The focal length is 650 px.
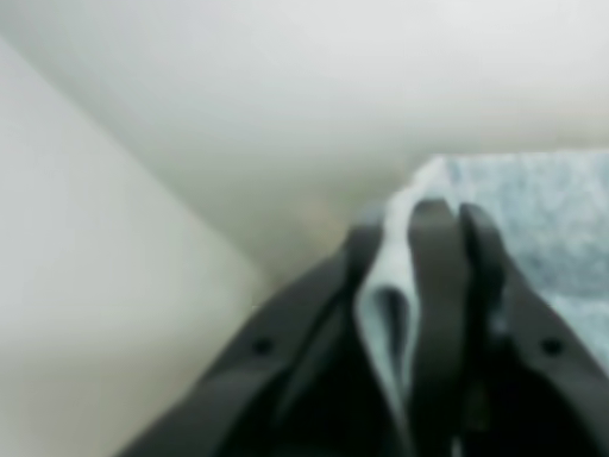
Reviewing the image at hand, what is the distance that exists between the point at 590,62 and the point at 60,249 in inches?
20.80

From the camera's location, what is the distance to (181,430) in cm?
7.3

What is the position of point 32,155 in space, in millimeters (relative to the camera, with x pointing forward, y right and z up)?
(667, -249, 66)

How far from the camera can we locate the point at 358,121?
66.8 cm

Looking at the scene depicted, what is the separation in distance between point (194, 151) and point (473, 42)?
328 mm

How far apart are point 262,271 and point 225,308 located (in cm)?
8.7

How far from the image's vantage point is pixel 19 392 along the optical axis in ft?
1.963

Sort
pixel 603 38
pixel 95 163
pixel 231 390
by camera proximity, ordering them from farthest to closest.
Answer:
1. pixel 95 163
2. pixel 603 38
3. pixel 231 390

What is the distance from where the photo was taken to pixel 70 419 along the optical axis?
2.063ft

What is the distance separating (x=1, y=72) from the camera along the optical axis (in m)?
0.666

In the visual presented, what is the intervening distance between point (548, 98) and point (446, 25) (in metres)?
0.124

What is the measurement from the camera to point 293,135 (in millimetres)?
699

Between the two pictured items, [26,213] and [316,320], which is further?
[26,213]

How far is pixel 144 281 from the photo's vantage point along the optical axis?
2.412ft

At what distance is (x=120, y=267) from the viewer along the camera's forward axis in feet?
2.348

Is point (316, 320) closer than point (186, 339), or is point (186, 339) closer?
point (316, 320)

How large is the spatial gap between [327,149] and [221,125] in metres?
0.111

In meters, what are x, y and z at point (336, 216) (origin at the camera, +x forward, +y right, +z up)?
(0.781, 0.041, 0.014)

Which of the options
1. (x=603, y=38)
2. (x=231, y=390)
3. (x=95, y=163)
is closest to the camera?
(x=231, y=390)

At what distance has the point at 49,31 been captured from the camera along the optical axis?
66.0cm

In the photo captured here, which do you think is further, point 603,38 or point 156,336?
point 156,336

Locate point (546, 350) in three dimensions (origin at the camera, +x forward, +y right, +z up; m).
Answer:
(0.084, 0.033, -0.017)

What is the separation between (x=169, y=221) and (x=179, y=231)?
0.015 meters
